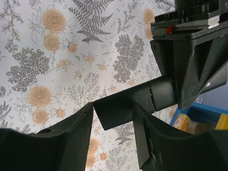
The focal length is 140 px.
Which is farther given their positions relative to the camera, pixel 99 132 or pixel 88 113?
pixel 99 132

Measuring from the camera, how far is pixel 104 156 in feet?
1.225

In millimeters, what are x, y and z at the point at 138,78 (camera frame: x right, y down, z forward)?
(67, -23, 384)

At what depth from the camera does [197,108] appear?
1.530 ft

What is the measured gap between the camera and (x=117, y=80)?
35.2 cm

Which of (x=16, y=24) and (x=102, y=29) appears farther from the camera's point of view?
(x=102, y=29)

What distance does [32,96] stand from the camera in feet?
0.866

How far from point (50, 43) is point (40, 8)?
0.195ft

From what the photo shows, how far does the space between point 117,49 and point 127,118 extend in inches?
8.83

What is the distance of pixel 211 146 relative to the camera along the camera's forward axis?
0.034m

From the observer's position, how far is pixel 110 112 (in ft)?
0.482

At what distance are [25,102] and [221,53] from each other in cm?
30.5

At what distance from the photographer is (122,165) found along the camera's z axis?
0.411 metres

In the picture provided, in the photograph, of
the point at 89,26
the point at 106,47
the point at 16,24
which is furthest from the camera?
the point at 106,47

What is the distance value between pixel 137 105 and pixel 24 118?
0.239 metres

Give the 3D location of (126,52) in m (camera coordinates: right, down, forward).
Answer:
(0.032, -0.087, 0.352)

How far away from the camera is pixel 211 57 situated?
0.129 m
